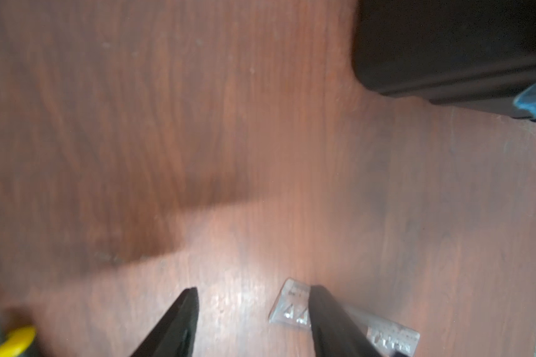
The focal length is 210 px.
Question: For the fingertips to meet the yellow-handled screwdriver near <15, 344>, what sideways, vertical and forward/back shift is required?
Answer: Left by 0.099 metres, down by 0.010 metres and back by 0.016 metres

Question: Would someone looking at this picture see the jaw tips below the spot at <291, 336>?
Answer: No

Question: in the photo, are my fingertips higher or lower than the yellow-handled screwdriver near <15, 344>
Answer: Higher

